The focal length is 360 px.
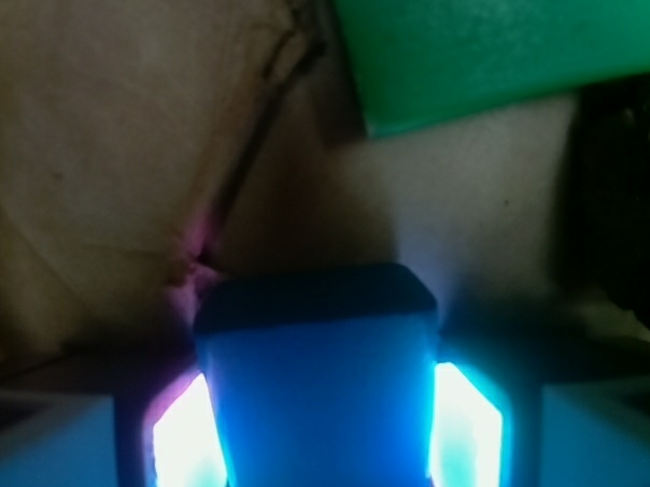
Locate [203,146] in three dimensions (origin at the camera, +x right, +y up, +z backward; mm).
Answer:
(-22, 17, -63)

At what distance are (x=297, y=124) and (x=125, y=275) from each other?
4.5 centimetres

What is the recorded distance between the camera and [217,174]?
6.4 cm

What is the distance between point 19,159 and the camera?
0.059 metres

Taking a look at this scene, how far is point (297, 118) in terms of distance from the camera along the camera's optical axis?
62 millimetres

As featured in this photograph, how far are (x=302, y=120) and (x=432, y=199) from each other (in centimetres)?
2.8

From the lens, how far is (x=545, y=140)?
0.068 meters

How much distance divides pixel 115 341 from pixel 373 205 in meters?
0.060

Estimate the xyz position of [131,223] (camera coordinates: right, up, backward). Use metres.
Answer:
(-0.036, 0.004, -0.065)

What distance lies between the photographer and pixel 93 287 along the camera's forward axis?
0.067m

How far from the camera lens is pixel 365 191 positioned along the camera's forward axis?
0.067 m

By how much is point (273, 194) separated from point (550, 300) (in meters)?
0.064

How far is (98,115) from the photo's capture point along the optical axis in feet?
0.195

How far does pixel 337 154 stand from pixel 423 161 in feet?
0.053

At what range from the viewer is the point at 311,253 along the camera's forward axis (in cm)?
6.9

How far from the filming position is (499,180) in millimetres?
69

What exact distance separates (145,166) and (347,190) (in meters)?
0.037

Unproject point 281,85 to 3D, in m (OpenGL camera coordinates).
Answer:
(-0.008, 0.027, -0.061)
